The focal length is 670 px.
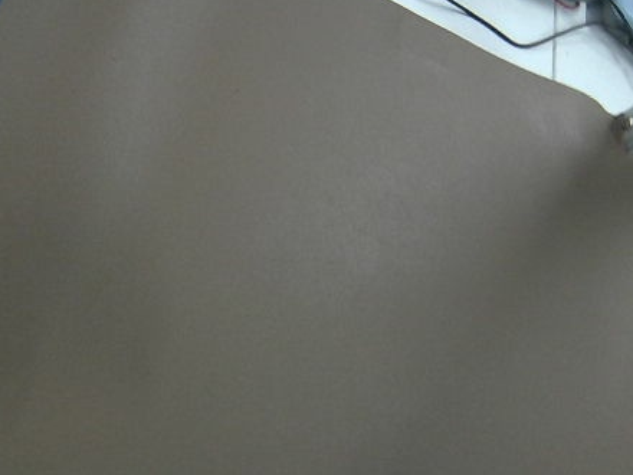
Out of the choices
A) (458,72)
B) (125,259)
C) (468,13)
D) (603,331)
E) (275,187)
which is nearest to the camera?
(125,259)

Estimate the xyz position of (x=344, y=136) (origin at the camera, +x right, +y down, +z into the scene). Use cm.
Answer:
(1.5, -5.4, 35.7)

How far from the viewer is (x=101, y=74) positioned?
30.6 centimetres

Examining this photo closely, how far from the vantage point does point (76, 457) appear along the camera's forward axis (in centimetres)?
23.8

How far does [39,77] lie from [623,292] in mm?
335

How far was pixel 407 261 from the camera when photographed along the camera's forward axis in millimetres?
341

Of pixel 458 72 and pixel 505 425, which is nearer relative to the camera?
pixel 505 425

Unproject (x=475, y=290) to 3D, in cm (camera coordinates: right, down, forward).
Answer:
(8.1, 2.7, 35.2)

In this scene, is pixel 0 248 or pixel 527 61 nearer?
pixel 0 248

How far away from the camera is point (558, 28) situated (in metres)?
0.670

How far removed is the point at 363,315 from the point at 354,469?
70 millimetres

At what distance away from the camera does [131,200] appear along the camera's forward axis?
288mm

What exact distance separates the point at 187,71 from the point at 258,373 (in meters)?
0.153

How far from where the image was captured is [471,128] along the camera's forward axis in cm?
40.1

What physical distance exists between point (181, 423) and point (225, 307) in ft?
0.174

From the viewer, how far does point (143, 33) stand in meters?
0.325

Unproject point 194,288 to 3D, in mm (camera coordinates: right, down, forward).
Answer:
(-52, 22, 285)

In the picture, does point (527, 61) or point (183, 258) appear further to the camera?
point (527, 61)

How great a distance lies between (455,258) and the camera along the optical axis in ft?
1.164

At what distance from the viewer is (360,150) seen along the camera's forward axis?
1.172 feet

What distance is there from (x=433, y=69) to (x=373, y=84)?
48mm

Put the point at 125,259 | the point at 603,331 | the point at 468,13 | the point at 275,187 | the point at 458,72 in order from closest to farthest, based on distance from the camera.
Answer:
the point at 125,259
the point at 275,187
the point at 603,331
the point at 458,72
the point at 468,13

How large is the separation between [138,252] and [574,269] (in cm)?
24.7
